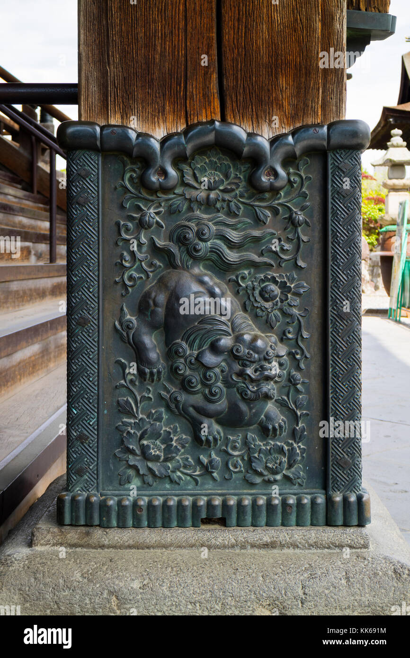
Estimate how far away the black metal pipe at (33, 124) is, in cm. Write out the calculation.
Edges: (0, 106), (56, 140)
Real size ~ 44.9 cm
Size in the image = sqrt((56 - 0)**2 + (140 - 106)**2) = 66 px
Focal length ~ 560 px
Distance = focal length * real size / size in the image = 560 * 44.9 / 66 = 381.0 cm
